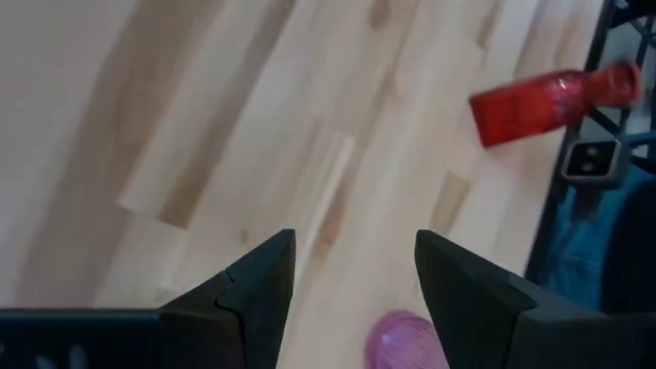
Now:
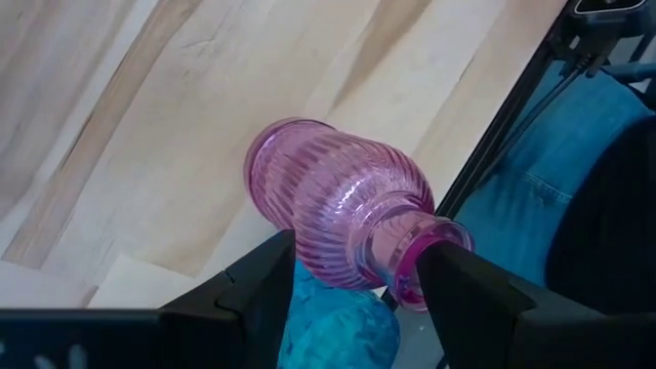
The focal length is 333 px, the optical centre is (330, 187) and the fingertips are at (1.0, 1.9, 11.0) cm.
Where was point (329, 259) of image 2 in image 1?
out of view
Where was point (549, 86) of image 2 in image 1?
[564, 230]
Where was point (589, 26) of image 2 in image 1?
[579, 183]
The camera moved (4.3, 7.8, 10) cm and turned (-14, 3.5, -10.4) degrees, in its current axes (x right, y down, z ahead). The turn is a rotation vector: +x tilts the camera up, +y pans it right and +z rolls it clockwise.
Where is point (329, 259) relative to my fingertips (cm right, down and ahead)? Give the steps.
Same point in image 1: out of view, so can't triangulate
Depth by eye ≈ 12.1 cm
Right of the camera = (x - centre x) × depth / focal length = (329 - 330) × 12.1 / 333 = 0.0 cm
Down from the camera = (y - centre y) × depth / focal length = (259 - 187) × 12.1 / 333 = 2.6 cm
Offset = (right, down, depth) - fingertips = (0.0, 2.6, 12.1) - (1.0, 1.9, 11.0) = (-1.0, 0.7, 1.1) cm
Between the fingers? maybe
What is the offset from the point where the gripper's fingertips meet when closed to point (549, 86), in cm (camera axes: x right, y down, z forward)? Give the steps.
Same point in image 1: (564, 230)
Lens distortion: small
With the camera's turn undone = (564, 230) rotated by (14, -3.5, 10.4) degrees = (528, 186)
Disparity in y = 186 - 86 = 100 px
Pixels from centre = 186 - 187 = -1 px
Depth = (focal length × move down - pixels from centre × move ahead) / disparity = (333 × 7.8 - (-1) × 10) / 100 = (2597.4 - (-10)) / 100 = 2607.4 / 100 = 26.1 cm
Right of the camera ≈ 17.5 cm
Down from the camera ≈ -8.0 cm
Offset = (right, down, depth) - fingertips = (17.5, -8.0, 26.1) - (1.0, 1.9, 11.0) = (16.5, -9.9, 15.1) cm
Between the fingers? no
